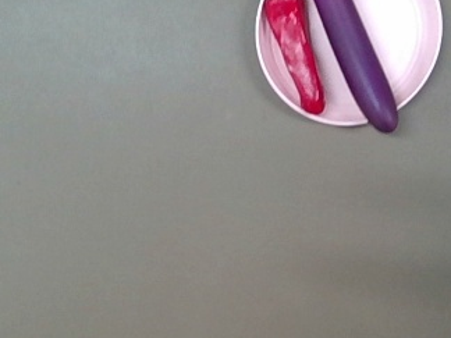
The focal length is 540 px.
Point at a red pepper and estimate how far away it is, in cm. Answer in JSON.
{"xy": [286, 3], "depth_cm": 56.2}
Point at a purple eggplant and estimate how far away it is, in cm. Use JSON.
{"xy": [350, 42], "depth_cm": 54.6}
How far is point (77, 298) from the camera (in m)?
0.670
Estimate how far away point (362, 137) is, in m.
0.619
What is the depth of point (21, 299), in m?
0.674
